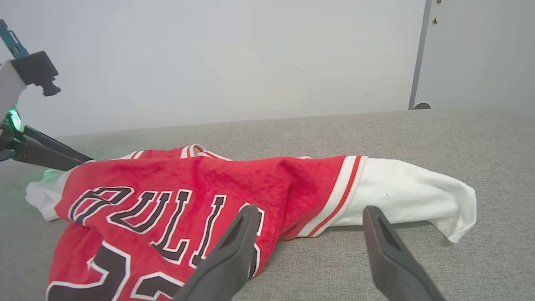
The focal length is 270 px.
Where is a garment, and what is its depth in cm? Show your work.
Location: (150, 203)
Opposite edges: (57, 245), (431, 171)
Span in pixels = sqrt((431 - 57)**2 + (245 - 171)**2) = 381 px
Actual span ~ 29.4 cm
Distance = focal length * actual span / span in pixels = 270 * 29.4 / 381 = 20.8 cm
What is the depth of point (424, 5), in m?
0.497
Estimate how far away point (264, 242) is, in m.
0.203
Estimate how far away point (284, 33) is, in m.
0.531
